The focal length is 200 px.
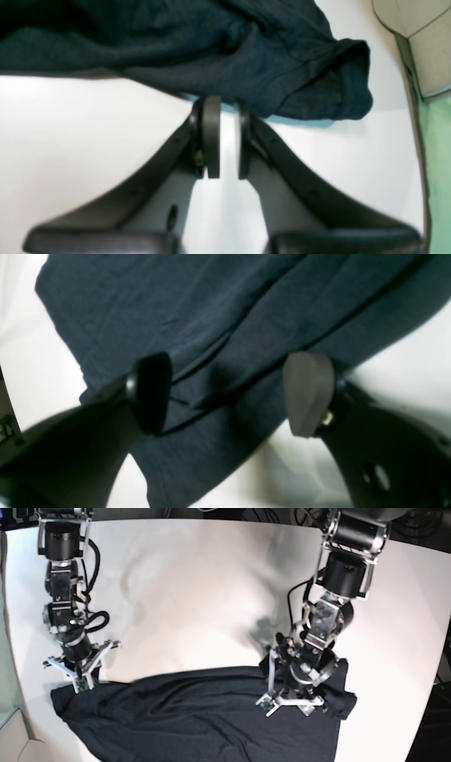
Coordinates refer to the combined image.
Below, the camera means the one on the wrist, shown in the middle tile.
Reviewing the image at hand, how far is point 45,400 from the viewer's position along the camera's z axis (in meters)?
0.30

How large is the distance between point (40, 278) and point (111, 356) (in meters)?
0.17

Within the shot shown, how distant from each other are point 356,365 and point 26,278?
1.471ft

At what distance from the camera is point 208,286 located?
5.35 inches

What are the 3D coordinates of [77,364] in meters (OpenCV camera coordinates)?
(-0.175, -0.019, 0.241)

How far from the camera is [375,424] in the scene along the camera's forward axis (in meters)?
0.06

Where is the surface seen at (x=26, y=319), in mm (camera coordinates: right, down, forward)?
(-313, -96, 319)

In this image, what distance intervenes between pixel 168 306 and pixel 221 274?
0.05 meters

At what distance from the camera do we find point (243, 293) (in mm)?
119

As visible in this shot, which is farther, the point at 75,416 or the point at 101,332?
the point at 101,332

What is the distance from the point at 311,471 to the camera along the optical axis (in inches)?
4.52

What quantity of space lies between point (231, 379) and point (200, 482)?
0.288 ft

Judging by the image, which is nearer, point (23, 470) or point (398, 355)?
point (23, 470)

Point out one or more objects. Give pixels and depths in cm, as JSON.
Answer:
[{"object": "T-shirt", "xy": [227, 312], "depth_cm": 12.3}]

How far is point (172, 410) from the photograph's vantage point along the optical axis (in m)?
0.16

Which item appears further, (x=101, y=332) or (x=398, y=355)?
(x=101, y=332)

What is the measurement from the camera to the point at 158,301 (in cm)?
16.0

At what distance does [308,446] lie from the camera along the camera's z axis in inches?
4.51
